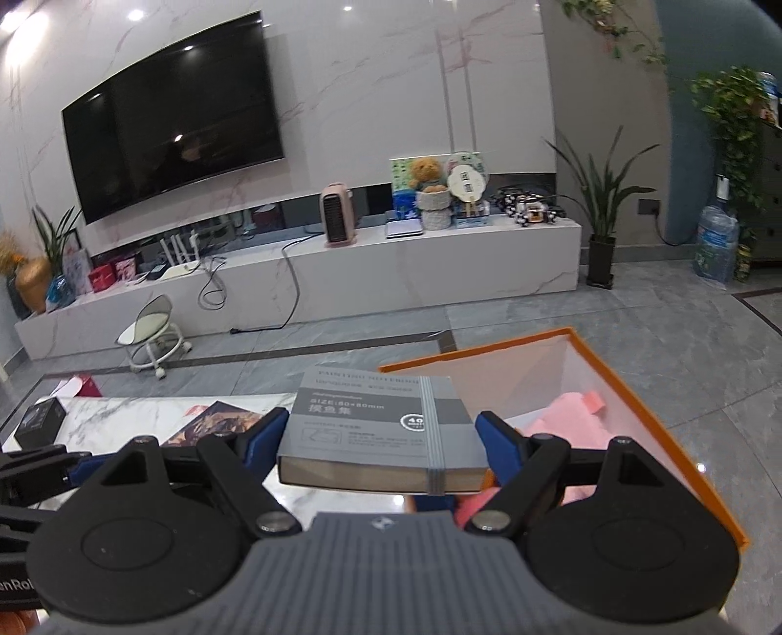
width across the grey notebook: 2.8 inches
the grey notebook distance from lens: 5.2 inches
true distance the orange-rimmed container at (632,420) to the pink cloth at (562,420): 2.9 inches
farther from viewpoint the orange-rimmed container vs the marble table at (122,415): the marble table
